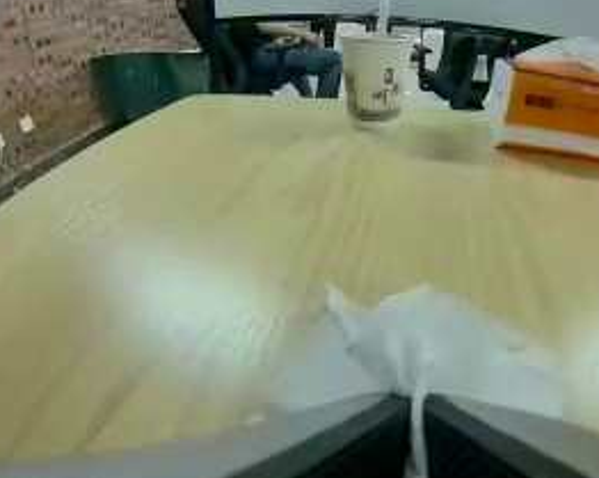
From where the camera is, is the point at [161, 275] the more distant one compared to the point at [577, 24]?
No

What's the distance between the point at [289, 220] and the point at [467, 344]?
Roughly 13 cm

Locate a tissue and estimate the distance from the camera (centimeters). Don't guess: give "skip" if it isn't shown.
[419, 335], 11 cm

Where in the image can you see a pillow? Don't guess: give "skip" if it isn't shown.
skip

